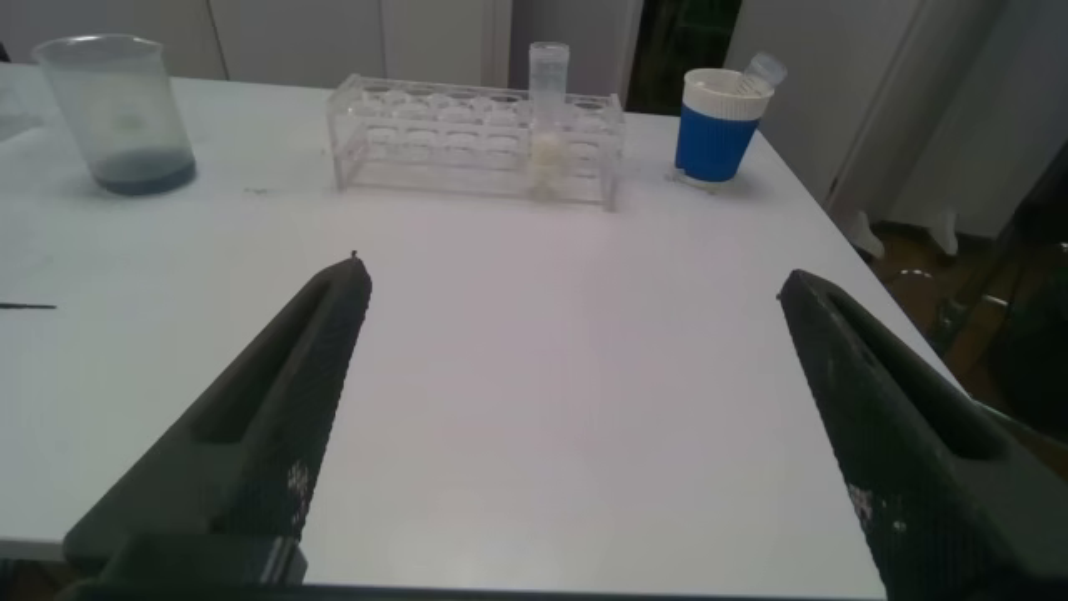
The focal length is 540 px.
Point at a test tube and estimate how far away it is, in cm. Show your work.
Pixel: (765, 72)
Edge pixels: (748, 94), (775, 60)
Span in the image = √((775 − 748)² + (94 − 60)²) = 43 px
Actual span ≈ 3.6 cm
Distance from the camera = focal length × actual span / span in the image = 540 × 3.6 / 43 = 45.2 cm
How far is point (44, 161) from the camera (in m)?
0.467
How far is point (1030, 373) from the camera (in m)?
1.235
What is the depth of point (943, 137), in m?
1.638
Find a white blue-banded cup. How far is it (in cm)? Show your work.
Pixel: (721, 111)
Edge pixels: (686, 178), (734, 72)
Span in the image = √((734 − 686)² + (178 − 72)²) = 116 px
Actual span ≈ 10.6 cm
Distance from the camera = focal length × actual span / span in the image = 540 × 10.6 / 116 = 49.3 cm
